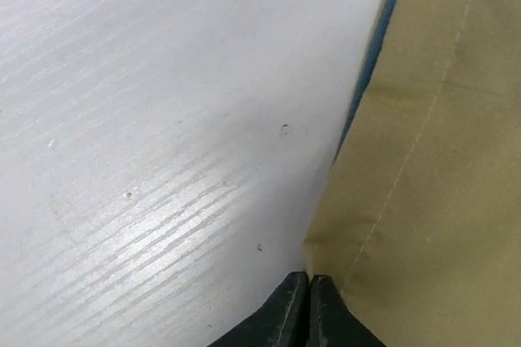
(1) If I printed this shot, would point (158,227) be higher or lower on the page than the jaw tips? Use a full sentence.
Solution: Point (158,227) is higher in the shot.
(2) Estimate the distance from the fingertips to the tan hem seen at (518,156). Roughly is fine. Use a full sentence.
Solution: Measured at the fingertips, my distance to the tan hem seen at (518,156) is 3 in.
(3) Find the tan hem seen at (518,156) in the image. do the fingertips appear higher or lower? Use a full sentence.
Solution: In the image, the fingertips appear lower than the tan hem seen at (518,156).
